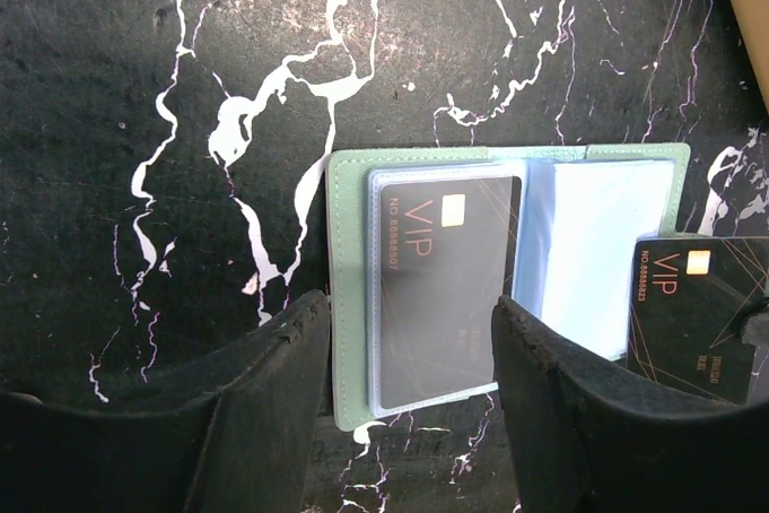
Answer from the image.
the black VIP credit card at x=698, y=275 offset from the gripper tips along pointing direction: 4.4 centimetres
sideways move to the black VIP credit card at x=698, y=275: right by 12.6 centimetres
